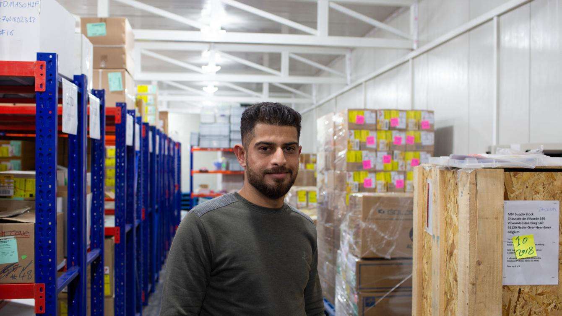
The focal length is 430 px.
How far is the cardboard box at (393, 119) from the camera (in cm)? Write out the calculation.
Opposite edges: (376, 119), (406, 119)
Actual size ~ 37.8 cm
Size in pixels = 406 - 376 = 30 px
Depth = focal length * actual size / size in pixels = 430 * 37.8 / 30 = 541.8 cm
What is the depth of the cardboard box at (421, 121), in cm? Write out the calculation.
Opposite edges: (406, 120), (434, 120)
Actual size ~ 36.2 cm
Size in pixels = 434 - 406 = 28 px
Depth = focal length * actual size / size in pixels = 430 * 36.2 / 28 = 555.9 cm
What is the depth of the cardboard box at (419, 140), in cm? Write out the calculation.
Opposite edges: (405, 142), (434, 142)
Actual size ~ 37.1 cm
Size in pixels = 434 - 405 = 29 px
Depth = focal length * actual size / size in pixels = 430 * 37.1 / 29 = 550.1 cm
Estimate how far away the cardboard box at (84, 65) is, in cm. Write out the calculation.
Opposite edges: (75, 33), (88, 90)
Actual size ~ 39.2 cm
Size in pixels = sqrt((88 - 75)**2 + (90 - 33)**2) = 58 px
Depth = focal length * actual size / size in pixels = 430 * 39.2 / 58 = 290.6 cm
